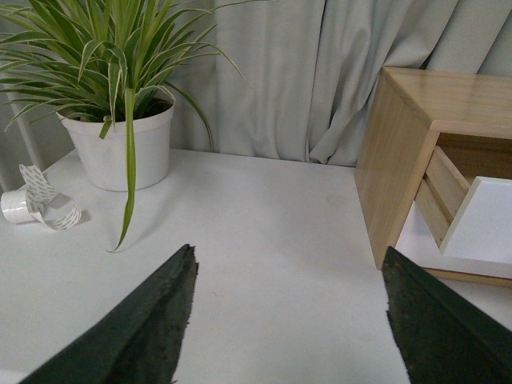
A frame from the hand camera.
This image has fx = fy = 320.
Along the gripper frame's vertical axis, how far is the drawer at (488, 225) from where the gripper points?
Go 7.7 centimetres down.
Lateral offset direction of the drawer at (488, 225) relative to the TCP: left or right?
The answer is right.
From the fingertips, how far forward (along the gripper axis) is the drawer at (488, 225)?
Approx. 13.0 centimetres.
